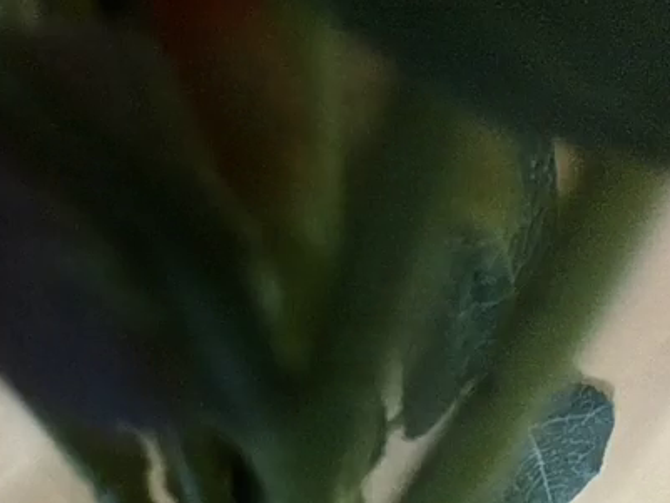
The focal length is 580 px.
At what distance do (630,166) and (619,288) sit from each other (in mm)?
18

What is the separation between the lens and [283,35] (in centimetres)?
6.6

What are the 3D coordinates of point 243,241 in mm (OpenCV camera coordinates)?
(-12, -1, 76)

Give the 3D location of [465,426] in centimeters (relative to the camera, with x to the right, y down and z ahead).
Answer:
(2.2, 2.8, 9.0)

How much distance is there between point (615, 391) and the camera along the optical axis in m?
0.083

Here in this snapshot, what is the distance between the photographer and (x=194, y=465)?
84 mm

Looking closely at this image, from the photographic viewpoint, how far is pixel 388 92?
0.071 meters

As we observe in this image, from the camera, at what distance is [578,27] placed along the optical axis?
0.066m

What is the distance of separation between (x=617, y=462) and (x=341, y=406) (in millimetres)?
49

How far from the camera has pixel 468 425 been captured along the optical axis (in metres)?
0.090

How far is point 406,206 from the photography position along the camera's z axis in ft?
0.254

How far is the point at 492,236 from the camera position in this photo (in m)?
0.080

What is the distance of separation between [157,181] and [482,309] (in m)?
0.050

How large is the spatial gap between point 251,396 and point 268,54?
0.048 metres

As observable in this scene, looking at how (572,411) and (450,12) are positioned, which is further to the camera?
(572,411)

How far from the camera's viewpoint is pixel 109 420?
0.083 m

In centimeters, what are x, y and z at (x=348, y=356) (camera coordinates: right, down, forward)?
(0.2, 1.5, 8.4)

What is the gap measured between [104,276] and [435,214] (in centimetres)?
4.6

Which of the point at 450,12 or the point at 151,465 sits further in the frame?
the point at 151,465

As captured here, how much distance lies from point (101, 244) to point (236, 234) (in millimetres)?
19
